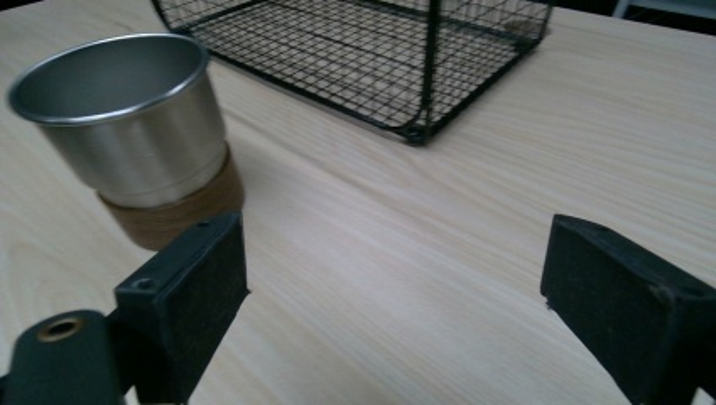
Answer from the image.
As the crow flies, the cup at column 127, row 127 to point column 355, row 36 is twenty-nine centimetres.
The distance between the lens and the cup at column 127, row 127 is fourteen centimetres.
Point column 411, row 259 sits nineteen centimetres from the camera.
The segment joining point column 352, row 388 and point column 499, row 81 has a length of twenty-seven centimetres.
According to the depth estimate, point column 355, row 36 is thirty-eight centimetres from the camera.
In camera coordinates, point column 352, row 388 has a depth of fourteen centimetres.
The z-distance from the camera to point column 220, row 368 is fifteen centimetres.
